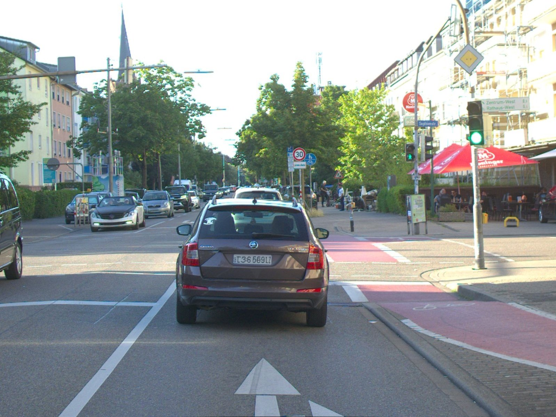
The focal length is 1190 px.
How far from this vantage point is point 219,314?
41.8 ft

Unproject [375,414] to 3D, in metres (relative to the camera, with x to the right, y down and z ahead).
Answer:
(0.68, 1.41, 8.24)

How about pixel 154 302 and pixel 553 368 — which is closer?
pixel 553 368

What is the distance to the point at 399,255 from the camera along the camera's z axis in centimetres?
2591

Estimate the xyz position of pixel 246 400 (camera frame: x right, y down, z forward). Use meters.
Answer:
(-0.23, 1.40, 8.76)

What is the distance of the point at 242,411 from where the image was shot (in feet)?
27.3

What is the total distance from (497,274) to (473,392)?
475 inches

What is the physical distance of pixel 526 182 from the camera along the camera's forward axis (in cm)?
5653

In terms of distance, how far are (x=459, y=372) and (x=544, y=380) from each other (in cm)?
102

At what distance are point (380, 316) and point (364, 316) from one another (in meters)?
0.27

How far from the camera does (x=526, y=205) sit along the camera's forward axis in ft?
157

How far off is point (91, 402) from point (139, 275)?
1226 centimetres

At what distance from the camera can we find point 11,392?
29.6ft

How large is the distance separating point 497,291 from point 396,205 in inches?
1623

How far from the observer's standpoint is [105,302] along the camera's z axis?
1608 centimetres

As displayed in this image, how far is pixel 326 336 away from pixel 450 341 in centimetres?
144

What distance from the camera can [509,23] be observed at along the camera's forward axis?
67.2 meters

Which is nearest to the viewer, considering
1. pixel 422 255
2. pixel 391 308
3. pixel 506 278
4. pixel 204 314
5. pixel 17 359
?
pixel 17 359

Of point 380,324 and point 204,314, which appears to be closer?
point 204,314

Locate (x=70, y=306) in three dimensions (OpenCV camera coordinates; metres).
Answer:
(-2.73, 1.27, 15.61)

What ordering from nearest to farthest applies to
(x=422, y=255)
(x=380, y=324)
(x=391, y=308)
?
(x=380, y=324)
(x=391, y=308)
(x=422, y=255)

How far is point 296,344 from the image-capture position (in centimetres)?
1213

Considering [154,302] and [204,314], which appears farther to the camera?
[154,302]
